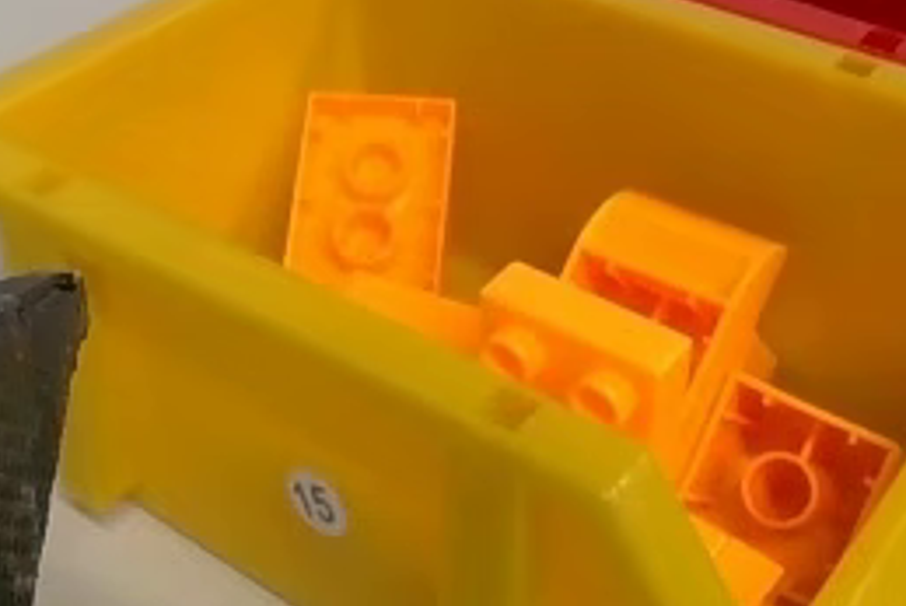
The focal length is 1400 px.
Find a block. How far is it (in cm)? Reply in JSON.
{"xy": [372, 148], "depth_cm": 27.9}
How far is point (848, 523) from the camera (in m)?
0.223
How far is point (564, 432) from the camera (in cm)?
16.1
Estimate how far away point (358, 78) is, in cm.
29.5
